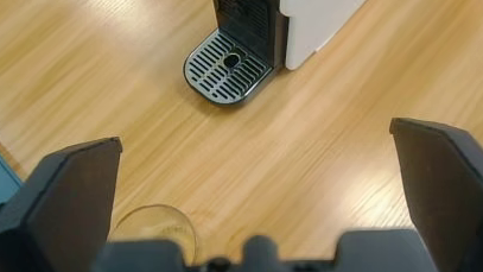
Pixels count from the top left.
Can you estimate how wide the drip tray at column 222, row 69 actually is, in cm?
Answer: I'd put it at 8.1 centimeters.
